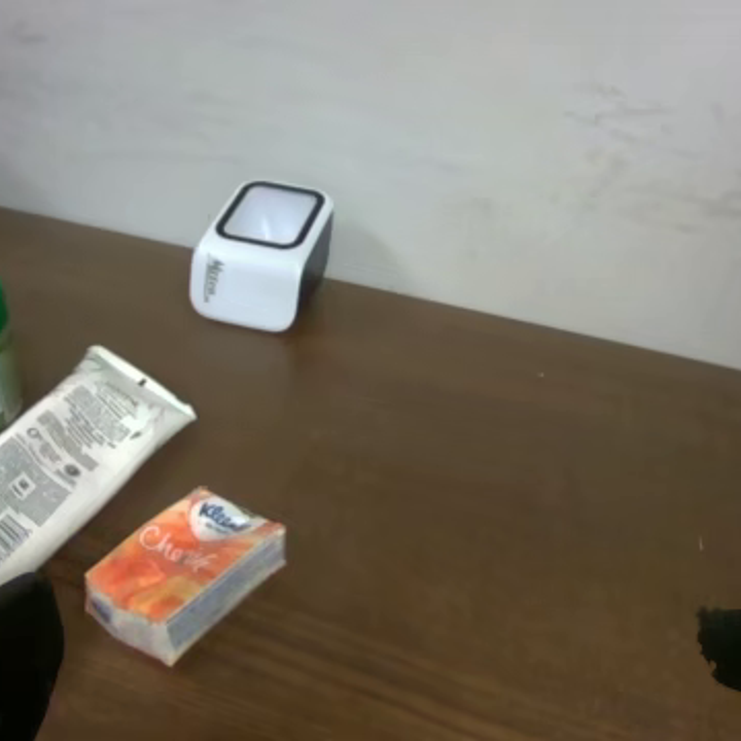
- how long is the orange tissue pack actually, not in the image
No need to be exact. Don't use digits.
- three inches
